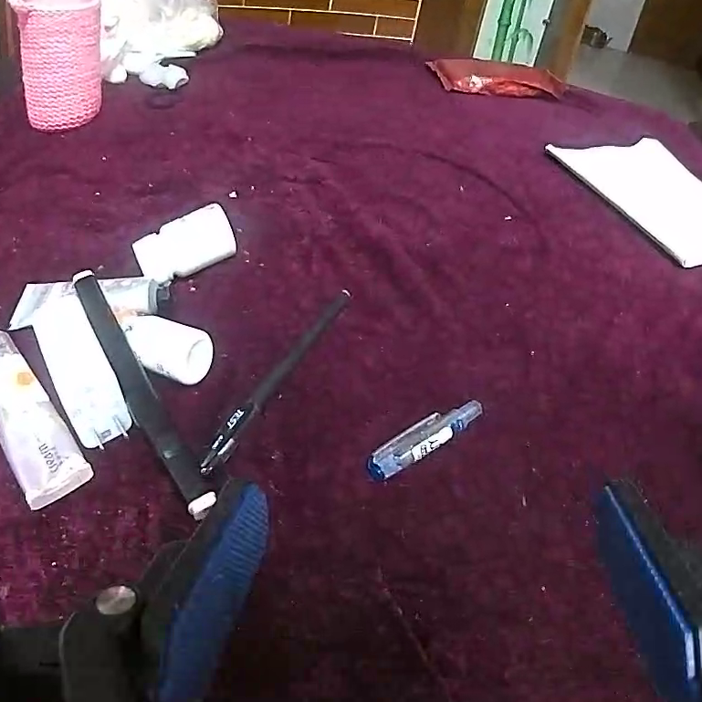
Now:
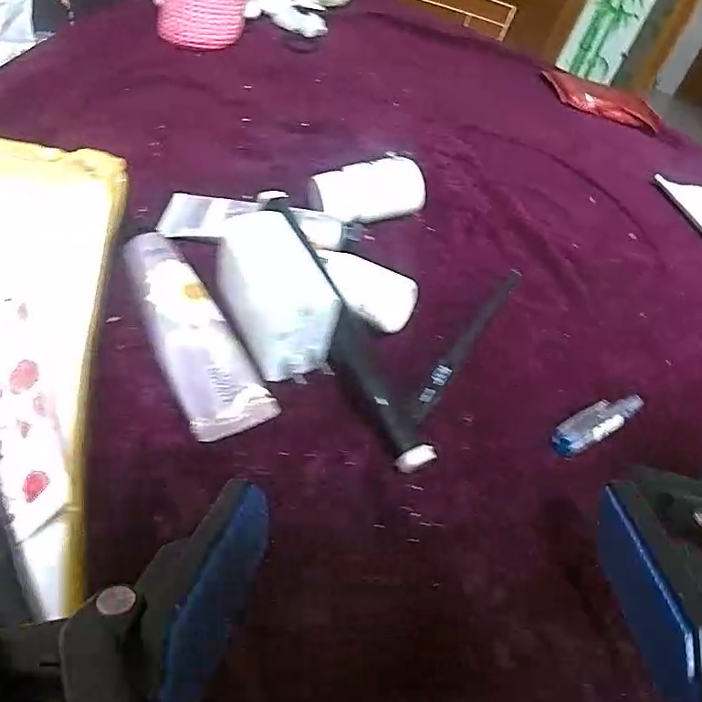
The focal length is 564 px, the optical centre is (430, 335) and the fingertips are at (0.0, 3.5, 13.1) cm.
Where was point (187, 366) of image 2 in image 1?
[21, 446]
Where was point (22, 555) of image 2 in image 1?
out of view
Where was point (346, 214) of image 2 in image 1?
[162, 273]
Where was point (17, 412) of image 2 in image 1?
out of view
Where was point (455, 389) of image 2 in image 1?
[260, 429]
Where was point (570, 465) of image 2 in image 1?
[384, 489]
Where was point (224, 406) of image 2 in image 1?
[50, 477]
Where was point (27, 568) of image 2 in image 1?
out of view
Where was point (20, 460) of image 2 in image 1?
out of view
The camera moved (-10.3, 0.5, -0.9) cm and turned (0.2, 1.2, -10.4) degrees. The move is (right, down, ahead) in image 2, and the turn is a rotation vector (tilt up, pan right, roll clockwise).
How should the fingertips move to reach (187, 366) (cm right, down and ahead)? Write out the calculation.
Same point in image 1: (21, 446)
Lens distortion: too large to triangulate
Estimated depth ~ 21.1 cm
Right of the camera ~ -9.7 cm
Down from the camera ~ 1.3 cm
From the fingertips = (right, down, depth) - fingertips = (-9.7, 1.3, 21.1) - (0.0, 3.5, 13.1) = (-9.7, -2.2, 8.0) cm
If I closed now, would that point be between the fingertips? no
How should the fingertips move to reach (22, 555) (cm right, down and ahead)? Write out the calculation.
Same point in image 1: out of view, so can't triangulate
Estimated depth ~ 13.4 cm
Right of the camera ~ -13.0 cm
Down from the camera ~ 7.0 cm
From the fingertips = (right, down, depth) - fingertips = (-13.0, 7.0, 13.4) - (0.0, 3.5, 13.1) = (-13.0, 3.5, 0.3) cm
If I closed now, would that point be between the fingertips? no
